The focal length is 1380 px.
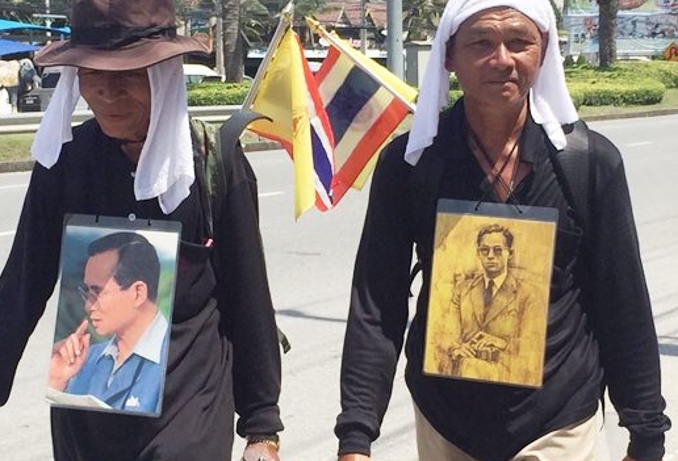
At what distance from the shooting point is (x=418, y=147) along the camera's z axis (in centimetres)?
281

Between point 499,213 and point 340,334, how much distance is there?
16.8 ft

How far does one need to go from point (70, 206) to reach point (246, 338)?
45 cm

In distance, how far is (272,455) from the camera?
2.82 metres

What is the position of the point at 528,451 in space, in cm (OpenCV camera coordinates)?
(38, 44, 273)

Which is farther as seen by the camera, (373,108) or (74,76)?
(373,108)

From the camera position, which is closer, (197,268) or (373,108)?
(197,268)

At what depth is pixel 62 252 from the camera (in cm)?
281

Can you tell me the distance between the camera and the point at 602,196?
9.08 feet

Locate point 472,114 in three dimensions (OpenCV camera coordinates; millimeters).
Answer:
(276, -239, 2858)

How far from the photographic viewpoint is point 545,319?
9.03 ft

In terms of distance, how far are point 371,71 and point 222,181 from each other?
12.7 feet

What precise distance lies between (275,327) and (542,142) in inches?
26.4

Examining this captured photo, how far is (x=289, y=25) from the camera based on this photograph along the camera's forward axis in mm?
6193

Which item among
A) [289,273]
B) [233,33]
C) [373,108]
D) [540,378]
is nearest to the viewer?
[540,378]

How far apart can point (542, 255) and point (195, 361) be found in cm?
73

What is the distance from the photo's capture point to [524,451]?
2736mm

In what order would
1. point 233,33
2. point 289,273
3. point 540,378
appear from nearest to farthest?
point 540,378
point 289,273
point 233,33

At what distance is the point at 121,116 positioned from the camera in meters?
2.76

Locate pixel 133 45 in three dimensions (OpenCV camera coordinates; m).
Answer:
(-0.41, -0.37, 2.73)

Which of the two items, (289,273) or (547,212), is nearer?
(547,212)

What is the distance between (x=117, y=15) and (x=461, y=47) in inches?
27.3

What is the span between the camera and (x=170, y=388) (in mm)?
2727
